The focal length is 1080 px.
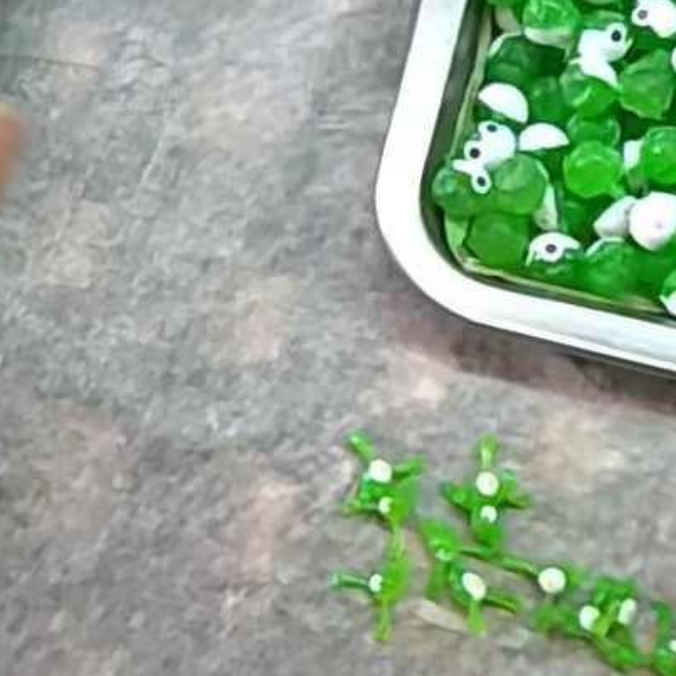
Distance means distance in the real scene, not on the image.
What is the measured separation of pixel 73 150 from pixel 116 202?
0.02m

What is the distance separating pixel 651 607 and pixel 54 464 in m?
0.16

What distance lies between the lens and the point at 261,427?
0.30 meters

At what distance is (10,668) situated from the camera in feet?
0.93

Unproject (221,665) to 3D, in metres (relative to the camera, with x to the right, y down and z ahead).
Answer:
(-0.030, 0.083, 0.286)

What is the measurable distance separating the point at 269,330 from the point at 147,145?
0.217 feet

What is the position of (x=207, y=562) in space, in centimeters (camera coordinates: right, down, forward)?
(-3.5, 5.8, 29.0)

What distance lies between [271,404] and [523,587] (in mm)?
81

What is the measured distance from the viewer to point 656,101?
0.29 m

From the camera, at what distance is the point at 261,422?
0.977 ft

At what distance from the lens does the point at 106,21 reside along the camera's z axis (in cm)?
32.2

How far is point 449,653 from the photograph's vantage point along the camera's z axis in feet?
0.94

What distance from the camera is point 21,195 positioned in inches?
12.16

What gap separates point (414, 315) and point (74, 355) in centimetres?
9.6

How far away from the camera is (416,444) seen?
29.7 cm

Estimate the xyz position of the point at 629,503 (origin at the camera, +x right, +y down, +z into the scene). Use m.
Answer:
(0.077, 0.043, 0.295)

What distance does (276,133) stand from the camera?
31.0cm

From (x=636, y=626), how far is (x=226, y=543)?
107 millimetres
